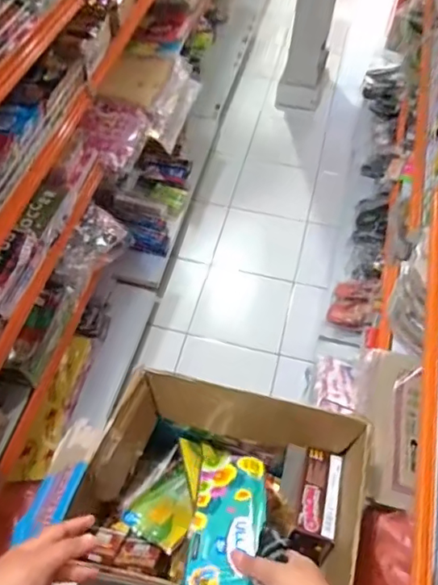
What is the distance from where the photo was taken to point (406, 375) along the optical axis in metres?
0.92

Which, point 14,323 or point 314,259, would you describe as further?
point 314,259

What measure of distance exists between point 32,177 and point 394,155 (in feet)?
3.74

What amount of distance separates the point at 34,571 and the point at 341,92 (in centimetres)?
246.2

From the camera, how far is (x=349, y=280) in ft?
5.48

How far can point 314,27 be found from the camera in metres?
2.16

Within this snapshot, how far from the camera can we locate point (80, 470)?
0.65m

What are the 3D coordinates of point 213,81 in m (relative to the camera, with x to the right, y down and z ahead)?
(-0.027, -0.888, 2.274)

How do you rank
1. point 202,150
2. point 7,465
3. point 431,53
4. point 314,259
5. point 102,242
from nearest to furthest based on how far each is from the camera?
point 7,465 → point 102,242 → point 431,53 → point 314,259 → point 202,150

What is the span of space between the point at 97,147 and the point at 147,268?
16.81 inches

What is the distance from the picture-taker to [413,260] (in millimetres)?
1062

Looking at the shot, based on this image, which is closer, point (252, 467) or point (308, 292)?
point (252, 467)

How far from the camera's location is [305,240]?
1938 millimetres

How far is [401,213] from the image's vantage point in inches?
52.94

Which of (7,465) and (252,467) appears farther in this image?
(7,465)

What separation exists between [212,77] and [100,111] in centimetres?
101.4

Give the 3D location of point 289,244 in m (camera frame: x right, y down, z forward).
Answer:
(0.262, -0.177, 2.003)

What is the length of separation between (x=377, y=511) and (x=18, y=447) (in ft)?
2.49

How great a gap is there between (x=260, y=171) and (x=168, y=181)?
0.43 metres

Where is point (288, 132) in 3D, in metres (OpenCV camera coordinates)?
(0.297, -0.687, 2.326)

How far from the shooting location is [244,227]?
6.565 ft

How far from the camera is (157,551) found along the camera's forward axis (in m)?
0.69

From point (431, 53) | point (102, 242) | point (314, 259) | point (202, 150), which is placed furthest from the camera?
point (202, 150)
